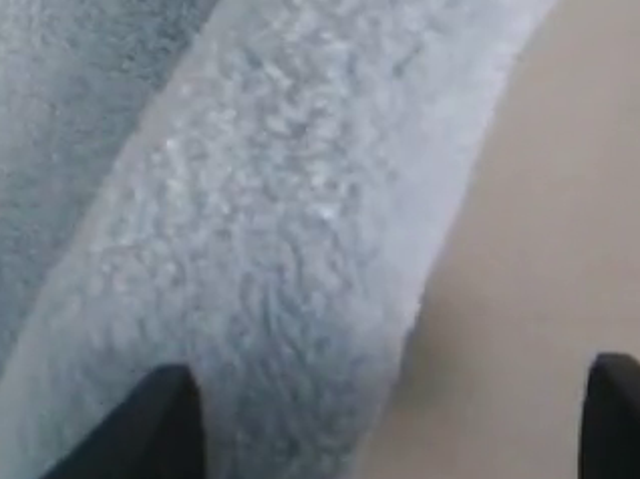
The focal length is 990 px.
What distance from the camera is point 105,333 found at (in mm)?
124

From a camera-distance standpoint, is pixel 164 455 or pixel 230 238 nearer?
pixel 164 455

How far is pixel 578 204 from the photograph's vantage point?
128 millimetres

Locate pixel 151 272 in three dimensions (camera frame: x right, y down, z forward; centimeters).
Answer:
(-2.0, 0.4, 12.3)

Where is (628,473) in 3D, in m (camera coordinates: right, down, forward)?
(0.030, 0.022, 0.095)

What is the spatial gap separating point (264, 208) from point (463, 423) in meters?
0.047

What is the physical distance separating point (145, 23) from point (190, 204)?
0.161 feet

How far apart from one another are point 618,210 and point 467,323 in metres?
0.028

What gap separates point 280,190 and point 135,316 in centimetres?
2.3

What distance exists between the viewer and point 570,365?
0.437 feet

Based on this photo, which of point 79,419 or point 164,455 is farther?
point 79,419

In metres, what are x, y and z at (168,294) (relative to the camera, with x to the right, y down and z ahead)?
(-0.018, 0.007, 0.123)

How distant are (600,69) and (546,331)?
0.036 metres

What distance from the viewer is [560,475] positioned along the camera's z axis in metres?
0.137

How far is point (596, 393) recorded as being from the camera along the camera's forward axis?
0.109 metres

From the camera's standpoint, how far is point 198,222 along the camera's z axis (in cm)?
12.2

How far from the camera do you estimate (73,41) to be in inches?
6.45

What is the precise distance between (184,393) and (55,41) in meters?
0.080

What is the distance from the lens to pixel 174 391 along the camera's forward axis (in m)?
0.107

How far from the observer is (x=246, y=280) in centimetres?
12.2
